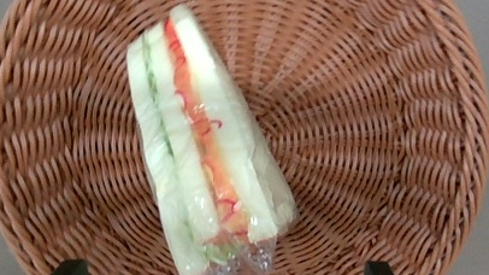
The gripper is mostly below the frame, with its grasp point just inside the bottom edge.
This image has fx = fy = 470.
- Report the horizontal and vertical correction that brings the gripper in line with the sandwich located at (202, 152).
1. left by 1.7 centimeters / down by 2.6 centimeters
2. left by 1.7 centimeters / up by 2.6 centimeters
- 2
- Project the fingertip-to-sandwich located at (202, 152) vector onto the approach axis: how long is it?
1. 9.0 centimeters
2. 6.3 centimeters
- 2
